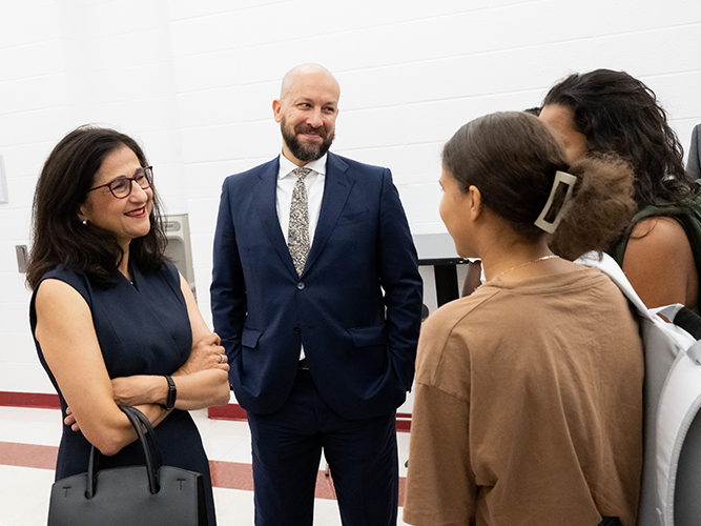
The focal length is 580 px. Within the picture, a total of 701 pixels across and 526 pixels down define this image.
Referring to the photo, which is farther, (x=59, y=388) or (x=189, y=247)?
(x=189, y=247)

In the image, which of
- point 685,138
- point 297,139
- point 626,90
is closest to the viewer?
point 626,90

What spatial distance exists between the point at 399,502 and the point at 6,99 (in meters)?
3.81

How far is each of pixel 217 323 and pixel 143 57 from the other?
2753mm

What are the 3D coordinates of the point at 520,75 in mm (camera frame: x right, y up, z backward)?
(912, 1005, -3132)

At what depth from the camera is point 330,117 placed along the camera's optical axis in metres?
2.07

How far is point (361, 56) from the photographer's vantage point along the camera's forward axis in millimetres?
3344

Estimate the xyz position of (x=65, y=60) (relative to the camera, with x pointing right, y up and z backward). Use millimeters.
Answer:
(-1971, 1400, -4045)

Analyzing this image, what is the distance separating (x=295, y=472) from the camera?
6.56 ft

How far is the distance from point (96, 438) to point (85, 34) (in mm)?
3748

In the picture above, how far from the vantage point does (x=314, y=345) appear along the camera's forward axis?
1.91 meters

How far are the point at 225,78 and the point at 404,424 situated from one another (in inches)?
94.1

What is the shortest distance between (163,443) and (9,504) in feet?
6.80

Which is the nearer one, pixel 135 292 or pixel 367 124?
pixel 135 292

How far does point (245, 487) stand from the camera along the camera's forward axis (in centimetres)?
300

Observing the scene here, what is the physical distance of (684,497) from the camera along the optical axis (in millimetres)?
861

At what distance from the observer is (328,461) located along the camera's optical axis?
205cm

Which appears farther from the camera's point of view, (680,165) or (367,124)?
(367,124)

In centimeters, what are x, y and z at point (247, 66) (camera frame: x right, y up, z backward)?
(-62, 119, -354)

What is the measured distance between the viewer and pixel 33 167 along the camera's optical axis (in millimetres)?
4189

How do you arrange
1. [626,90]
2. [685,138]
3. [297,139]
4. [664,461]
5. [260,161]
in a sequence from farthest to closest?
[260,161]
[685,138]
[297,139]
[626,90]
[664,461]

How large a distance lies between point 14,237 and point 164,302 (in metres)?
3.34

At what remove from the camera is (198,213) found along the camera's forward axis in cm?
379
